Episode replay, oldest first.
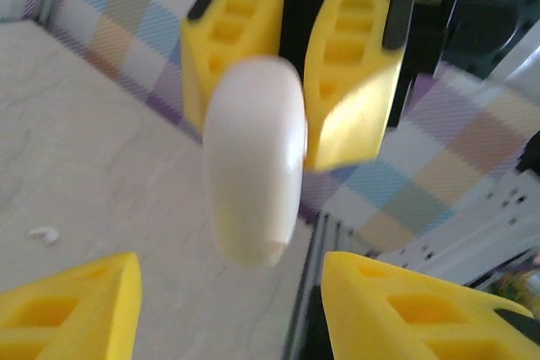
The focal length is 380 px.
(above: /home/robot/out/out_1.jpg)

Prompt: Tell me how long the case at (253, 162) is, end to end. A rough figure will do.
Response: Around 0.05 m, longest side.

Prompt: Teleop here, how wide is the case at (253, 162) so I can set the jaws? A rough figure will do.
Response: The case at (253, 162): about 0.02 m.

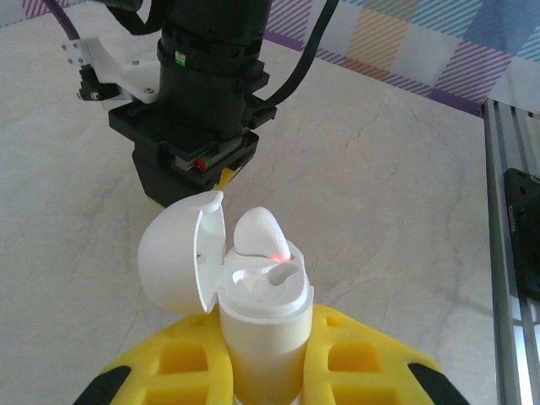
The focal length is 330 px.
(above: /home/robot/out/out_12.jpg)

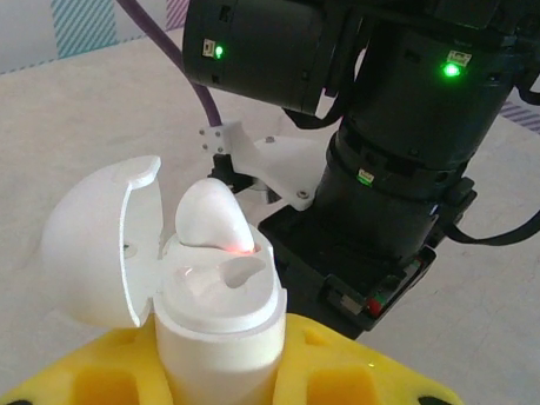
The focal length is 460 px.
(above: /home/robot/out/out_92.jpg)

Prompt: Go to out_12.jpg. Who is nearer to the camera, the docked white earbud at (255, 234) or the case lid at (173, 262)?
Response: It's the case lid.

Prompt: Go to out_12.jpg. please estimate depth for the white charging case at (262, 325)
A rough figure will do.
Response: Roughly 0.06 m from the viewpoint.

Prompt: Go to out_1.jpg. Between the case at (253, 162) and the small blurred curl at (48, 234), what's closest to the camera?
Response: I'd say the case.

